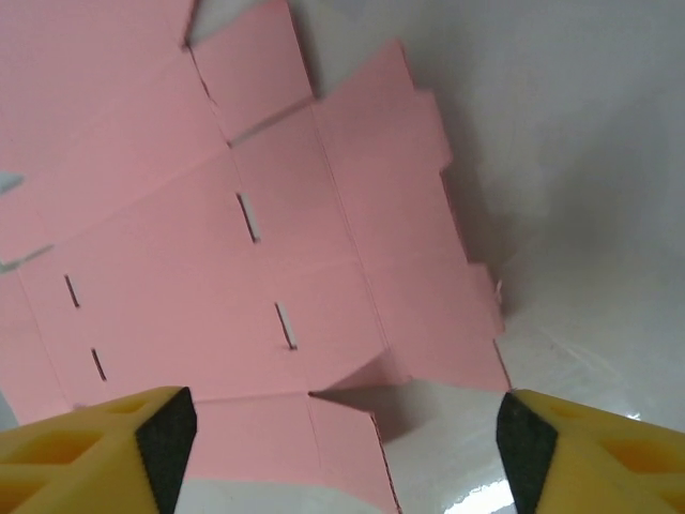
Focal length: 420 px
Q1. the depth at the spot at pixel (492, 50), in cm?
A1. Approx. 11.1 cm

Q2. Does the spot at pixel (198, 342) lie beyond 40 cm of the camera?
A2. Nope

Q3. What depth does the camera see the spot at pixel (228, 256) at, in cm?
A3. Approx. 17.2 cm

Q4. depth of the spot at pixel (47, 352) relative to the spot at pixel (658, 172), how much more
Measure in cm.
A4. Approx. 17.3 cm

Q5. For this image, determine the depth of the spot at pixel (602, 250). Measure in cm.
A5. Approx. 10.8 cm

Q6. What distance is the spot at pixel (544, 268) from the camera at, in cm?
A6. Approx. 11.6 cm

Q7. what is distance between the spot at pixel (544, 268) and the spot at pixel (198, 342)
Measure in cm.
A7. Approx. 14.9 cm

